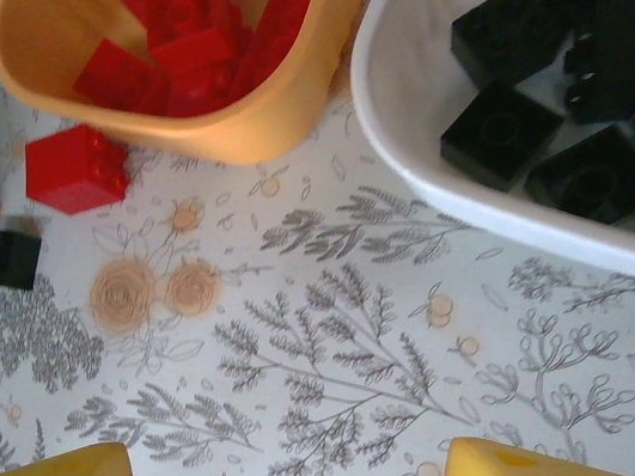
Prompt: From the camera's view, which way would the loose black brick at 2,258 have to be slid to move it away from the gripper, left or right?
A) right
B) left
Response: B

Prompt: Which way would a fan aimed from the black bricks at the loose black brick at 2,258 push the air, right or left as seen by the camera?
A) left
B) right
Response: A

Prompt: If the gripper must move toward the black bricks, should it shift left or right in this view?
A) right
B) left
Response: A

